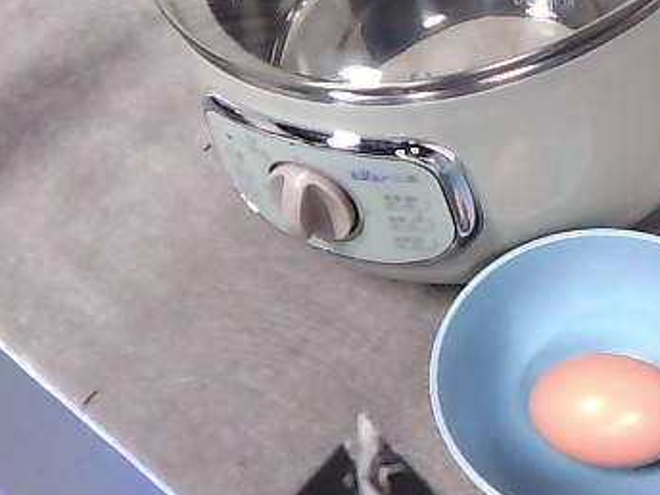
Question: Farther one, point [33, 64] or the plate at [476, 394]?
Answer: point [33, 64]

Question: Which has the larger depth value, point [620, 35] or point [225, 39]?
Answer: point [225, 39]

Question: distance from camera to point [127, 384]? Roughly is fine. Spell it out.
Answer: forty-two centimetres

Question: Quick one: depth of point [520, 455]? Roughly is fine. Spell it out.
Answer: thirty-three centimetres

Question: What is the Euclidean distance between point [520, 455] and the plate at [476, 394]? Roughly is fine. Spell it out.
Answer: three centimetres

